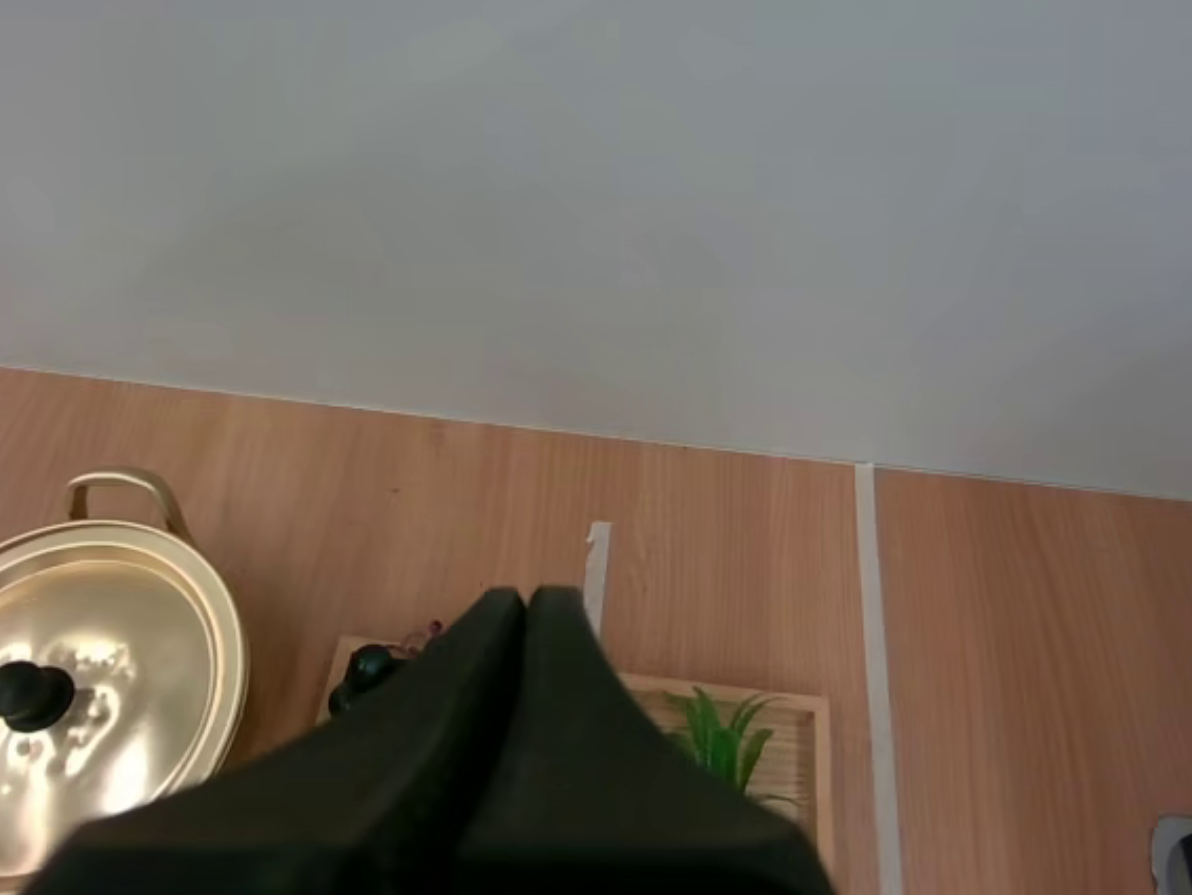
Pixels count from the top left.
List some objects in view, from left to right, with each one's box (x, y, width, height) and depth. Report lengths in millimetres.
wooden tray: [318, 636, 516, 234], 428 mm
dark green round object: [345, 644, 53, 49], 402 mm
green plant: [668, 689, 105, 103], 379 mm

